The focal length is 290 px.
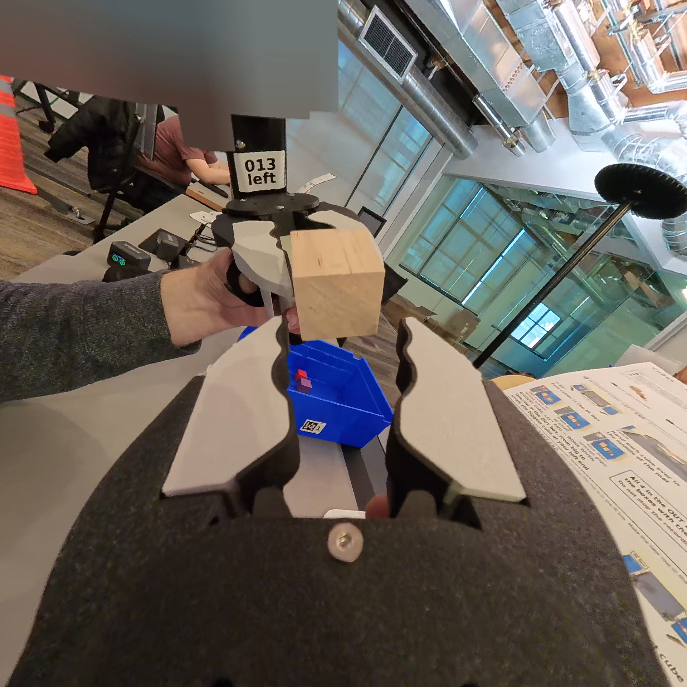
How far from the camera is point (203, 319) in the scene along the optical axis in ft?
0.93

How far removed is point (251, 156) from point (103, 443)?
355 mm

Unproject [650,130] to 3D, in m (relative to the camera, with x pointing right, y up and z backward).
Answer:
(2.535, 1.758, -2.382)

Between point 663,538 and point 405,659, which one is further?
point 663,538

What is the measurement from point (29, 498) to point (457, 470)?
39.2 cm

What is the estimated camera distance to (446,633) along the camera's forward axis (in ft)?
0.13

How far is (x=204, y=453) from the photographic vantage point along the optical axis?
6.7 centimetres

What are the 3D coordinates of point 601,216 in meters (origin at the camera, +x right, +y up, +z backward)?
(3.256, 1.602, -3.641)

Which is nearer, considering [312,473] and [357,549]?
[357,549]

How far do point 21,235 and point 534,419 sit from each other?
250.2cm

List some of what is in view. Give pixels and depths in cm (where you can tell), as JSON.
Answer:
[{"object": "small purple cube", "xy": [305, 384]}, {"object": "glossy blue plastic bin", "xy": [345, 416], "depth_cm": 51.4}, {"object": "grey table", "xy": [74, 446], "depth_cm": 32.0}]

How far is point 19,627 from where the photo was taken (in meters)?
0.21

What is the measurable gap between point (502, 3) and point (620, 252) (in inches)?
112.46

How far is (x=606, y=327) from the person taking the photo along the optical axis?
4262 mm

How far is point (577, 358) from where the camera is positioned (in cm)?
461.7

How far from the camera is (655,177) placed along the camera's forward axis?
49.14 inches

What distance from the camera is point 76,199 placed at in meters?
2.29

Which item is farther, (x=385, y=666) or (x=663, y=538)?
(x=663, y=538)
